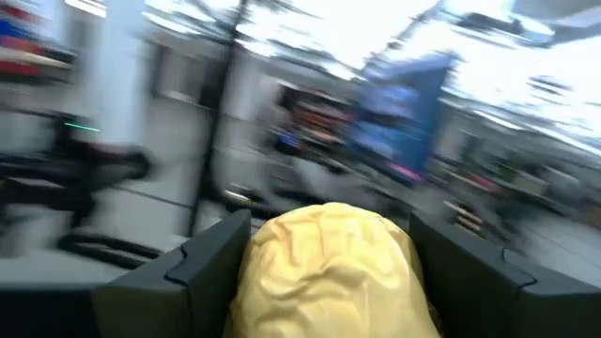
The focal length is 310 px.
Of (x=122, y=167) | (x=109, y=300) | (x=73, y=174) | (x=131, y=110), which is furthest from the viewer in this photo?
(x=131, y=110)

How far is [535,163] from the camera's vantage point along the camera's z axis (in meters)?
4.276

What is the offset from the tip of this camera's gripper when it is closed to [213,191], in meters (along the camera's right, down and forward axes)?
(-0.181, 0.021, 0.492)

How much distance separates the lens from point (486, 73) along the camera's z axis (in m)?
4.078

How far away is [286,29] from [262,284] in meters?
4.498

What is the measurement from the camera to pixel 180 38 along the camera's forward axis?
384.3 cm

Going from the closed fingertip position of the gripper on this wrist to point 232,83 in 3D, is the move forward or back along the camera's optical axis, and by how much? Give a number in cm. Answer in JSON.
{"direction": "forward", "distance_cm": 43.8}

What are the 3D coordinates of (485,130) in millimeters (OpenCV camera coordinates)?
(2599, -556, 4268)

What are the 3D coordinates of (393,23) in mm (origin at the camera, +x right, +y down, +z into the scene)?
(1203, -1891, 3930)

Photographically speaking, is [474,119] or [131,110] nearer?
[131,110]

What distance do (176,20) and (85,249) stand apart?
12.858ft

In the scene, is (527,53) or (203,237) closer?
(203,237)

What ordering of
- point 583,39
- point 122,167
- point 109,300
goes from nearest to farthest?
point 109,300 < point 122,167 < point 583,39

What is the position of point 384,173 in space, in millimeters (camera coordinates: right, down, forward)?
(305, 9, 1116)

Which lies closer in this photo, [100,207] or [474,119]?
[100,207]

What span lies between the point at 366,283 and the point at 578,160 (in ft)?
18.472

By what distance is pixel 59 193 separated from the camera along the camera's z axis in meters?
0.548

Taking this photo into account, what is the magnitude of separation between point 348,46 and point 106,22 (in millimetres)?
2798

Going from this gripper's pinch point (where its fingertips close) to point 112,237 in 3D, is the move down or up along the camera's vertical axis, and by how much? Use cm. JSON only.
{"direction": "down", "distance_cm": 13.4}

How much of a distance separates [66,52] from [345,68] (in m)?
3.210

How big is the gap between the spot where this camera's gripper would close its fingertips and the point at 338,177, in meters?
1.370

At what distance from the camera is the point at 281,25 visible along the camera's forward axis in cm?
412.8

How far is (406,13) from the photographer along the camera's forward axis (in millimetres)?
3882

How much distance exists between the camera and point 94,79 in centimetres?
316.7

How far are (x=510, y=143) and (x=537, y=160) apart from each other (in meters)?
0.456

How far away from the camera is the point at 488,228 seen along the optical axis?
14.549 feet

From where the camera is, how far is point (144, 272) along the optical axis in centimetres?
6.2
